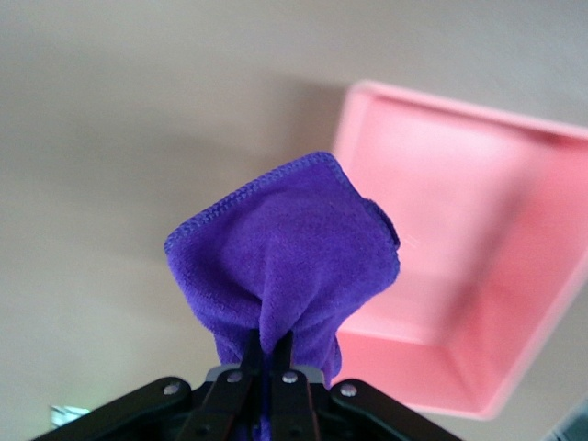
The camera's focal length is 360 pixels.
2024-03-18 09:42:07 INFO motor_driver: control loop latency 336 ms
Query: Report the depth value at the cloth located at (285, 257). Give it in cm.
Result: 15.8
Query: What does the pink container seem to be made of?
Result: It seems to be made of smooth plastic.
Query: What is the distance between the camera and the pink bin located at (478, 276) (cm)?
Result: 43.7
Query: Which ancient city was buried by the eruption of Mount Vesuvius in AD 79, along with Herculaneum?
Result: The Roman city of Pompeii was buried by that eruption.
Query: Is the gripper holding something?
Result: Yes, it is.
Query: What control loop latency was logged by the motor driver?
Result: The logged control loop latency was 336 ms.
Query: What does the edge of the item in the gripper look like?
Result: It has a raised, stitched border running along it.
